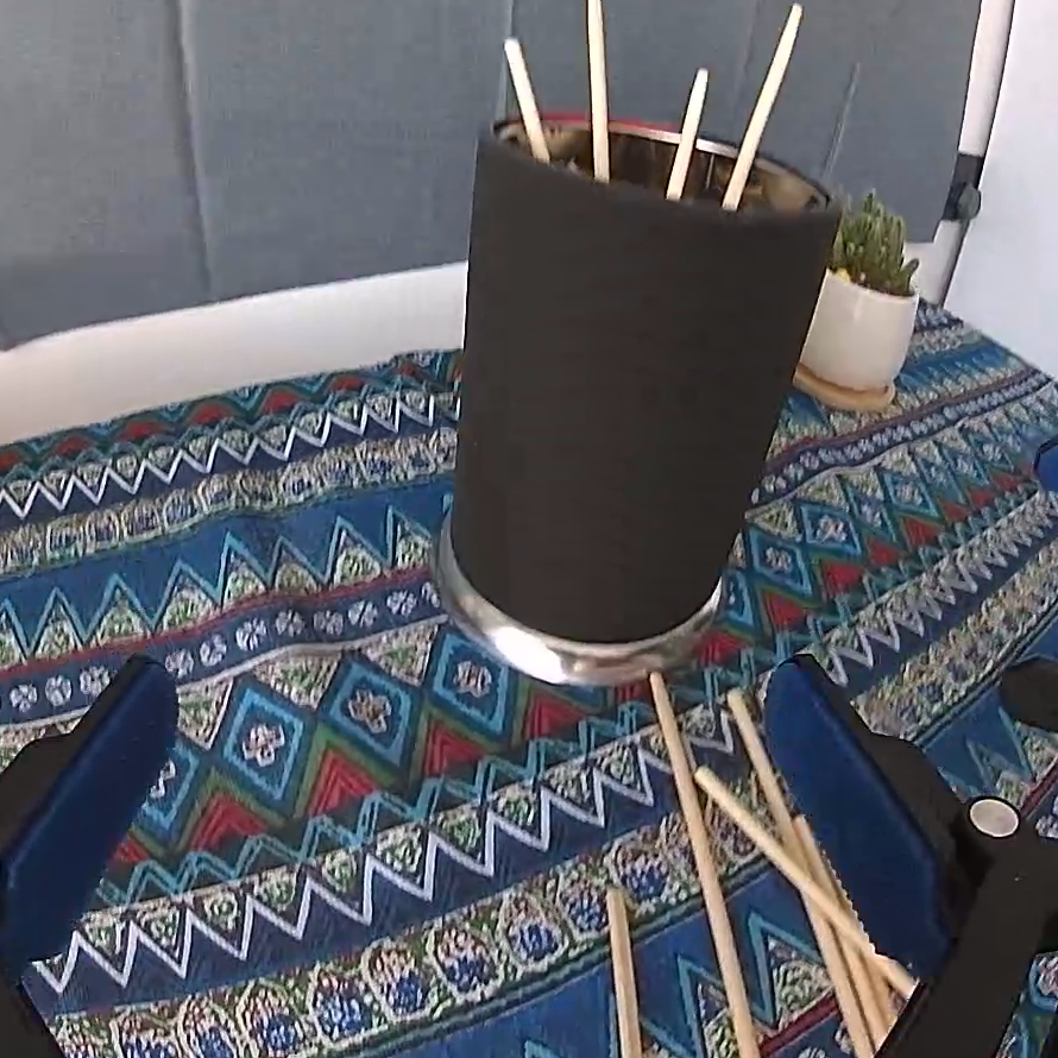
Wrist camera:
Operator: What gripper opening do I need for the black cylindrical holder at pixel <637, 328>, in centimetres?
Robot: Looks like 9.3 centimetres.
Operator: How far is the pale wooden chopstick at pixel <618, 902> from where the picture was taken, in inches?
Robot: That's 6.8 inches.
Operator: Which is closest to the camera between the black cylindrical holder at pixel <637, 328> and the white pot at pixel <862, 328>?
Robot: The black cylindrical holder is nearer the lens.
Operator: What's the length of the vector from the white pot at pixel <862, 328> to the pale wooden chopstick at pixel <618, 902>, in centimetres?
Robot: They're about 33.8 centimetres apart.
